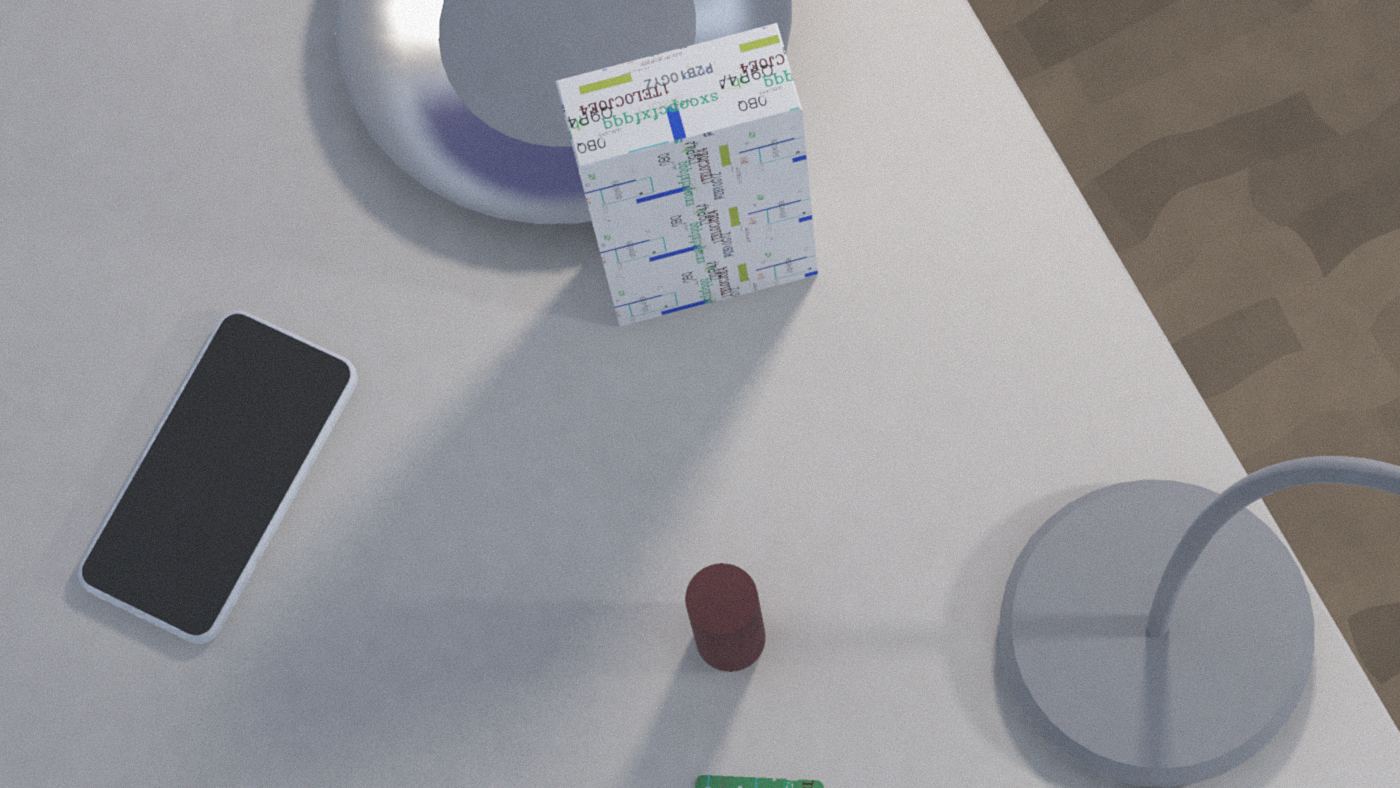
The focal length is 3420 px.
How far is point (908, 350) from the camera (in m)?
1.490
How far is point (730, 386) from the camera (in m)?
1.490
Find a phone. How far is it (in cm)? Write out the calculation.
Position in the image: (218, 477)
Opposite edges: (139, 617), (295, 335)
Apparent size = sqrt((295 - 139)**2 + (617 - 335)**2) = 322 px
True size ~ 14.1 cm
Depth = focal length * true size / apparent size = 3420 * 14.1 / 322 = 149.8 cm
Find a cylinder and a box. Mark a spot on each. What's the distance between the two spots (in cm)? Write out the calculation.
Cylinder: at (725, 617), depth ~ 139.2 cm
Box: at (694, 173), depth ~ 136.5 cm
Difference across the image ~ 17.9 cm
Depth difference = 139.2 - 136.5 = 2.7 cm
Straight-line distance = sqrt(difference across the image**2 + depth difference**2) = sqrt(17.9**2 + 2.7**2) = 18.1 cm
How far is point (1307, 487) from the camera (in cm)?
224.3
